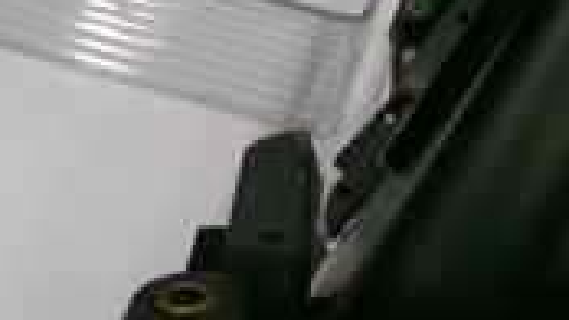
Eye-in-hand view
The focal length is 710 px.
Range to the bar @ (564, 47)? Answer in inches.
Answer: 2.8
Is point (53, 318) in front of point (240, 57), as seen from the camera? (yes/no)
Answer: yes
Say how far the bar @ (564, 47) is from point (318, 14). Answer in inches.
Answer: 8.9
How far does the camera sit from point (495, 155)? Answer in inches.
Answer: 2.9
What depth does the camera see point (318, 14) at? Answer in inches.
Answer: 11.6
